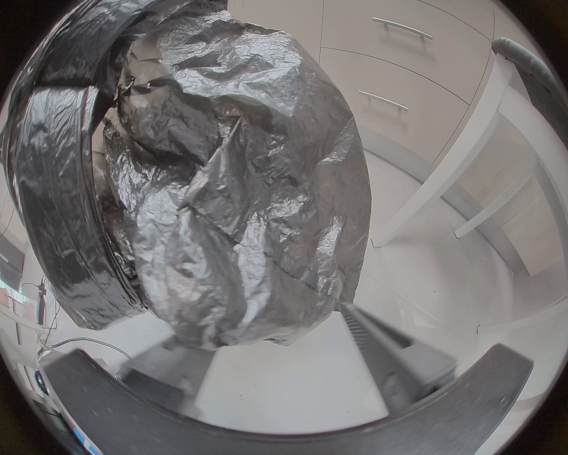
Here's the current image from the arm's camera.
**Give the depth of the surface at (x=389, y=312) relative to the camera. A rough figure will do.**
27cm

**How far does the camera sit from the surface at (x=385, y=276)? A rough figure will do.**
31cm

**Which one's further back, the surface at (x=372, y=280) or the surface at (x=385, y=119)?**
the surface at (x=385, y=119)

**does the camera sit more than 61cm from the surface at (x=380, y=261)
Reply YES or NO.**
NO

**Which of the surface at (x=321, y=359) and the surface at (x=400, y=302) is at the front, depth-wise?**
the surface at (x=321, y=359)

**What's the 3D distance the surface at (x=372, y=280) to the surface at (x=380, y=261)? A rough figure will do.**
5cm

**Judging from the image, how far is the surface at (x=385, y=276) from the surface at (x=385, y=119)? A rough figure will do.**
46cm

